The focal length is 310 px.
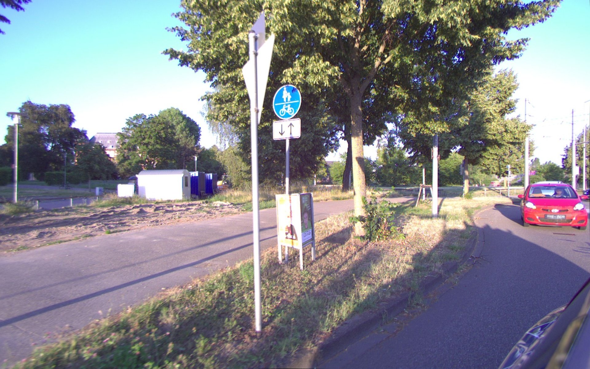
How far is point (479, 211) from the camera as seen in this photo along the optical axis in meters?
14.6

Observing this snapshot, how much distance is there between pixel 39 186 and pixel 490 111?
2002 inches

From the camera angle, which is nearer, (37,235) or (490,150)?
(37,235)

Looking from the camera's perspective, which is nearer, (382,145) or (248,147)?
(248,147)

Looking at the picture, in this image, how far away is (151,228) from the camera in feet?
29.2

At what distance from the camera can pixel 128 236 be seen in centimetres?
770

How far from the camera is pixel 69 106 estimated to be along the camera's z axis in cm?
6553

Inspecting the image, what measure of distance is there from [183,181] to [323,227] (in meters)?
18.5

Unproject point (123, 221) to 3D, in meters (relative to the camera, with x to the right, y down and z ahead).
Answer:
(-5.68, 1.31, 10.34)

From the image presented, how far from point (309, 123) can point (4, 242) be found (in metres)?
15.4

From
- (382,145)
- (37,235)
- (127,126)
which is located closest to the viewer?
(37,235)

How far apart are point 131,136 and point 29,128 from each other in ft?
59.2

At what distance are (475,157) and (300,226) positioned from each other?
2162cm

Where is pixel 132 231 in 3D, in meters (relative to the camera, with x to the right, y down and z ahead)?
(-4.34, 1.33, 8.33)

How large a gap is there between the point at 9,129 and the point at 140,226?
78.7 meters

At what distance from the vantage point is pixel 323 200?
1996cm

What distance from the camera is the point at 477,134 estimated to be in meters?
20.5

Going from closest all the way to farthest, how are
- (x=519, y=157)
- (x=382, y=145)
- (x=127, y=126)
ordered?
(x=382, y=145) → (x=519, y=157) → (x=127, y=126)

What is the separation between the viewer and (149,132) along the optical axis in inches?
2496

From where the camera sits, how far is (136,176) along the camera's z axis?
24226 millimetres

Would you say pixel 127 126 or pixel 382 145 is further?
pixel 127 126

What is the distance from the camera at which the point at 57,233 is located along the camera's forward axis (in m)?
7.86

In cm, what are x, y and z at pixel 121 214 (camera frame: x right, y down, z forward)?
(-678, 130, 1217)
